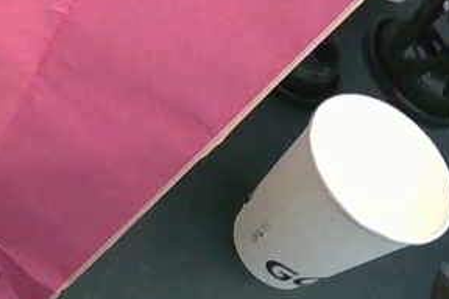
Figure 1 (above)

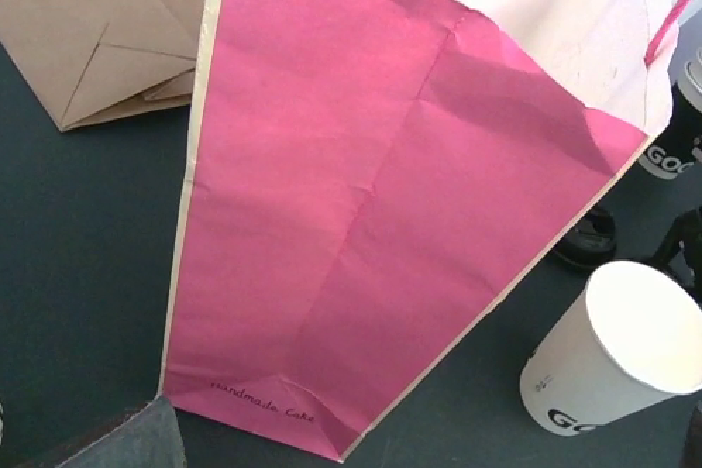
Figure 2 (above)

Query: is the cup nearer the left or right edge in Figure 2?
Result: right
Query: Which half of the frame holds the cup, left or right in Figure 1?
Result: right
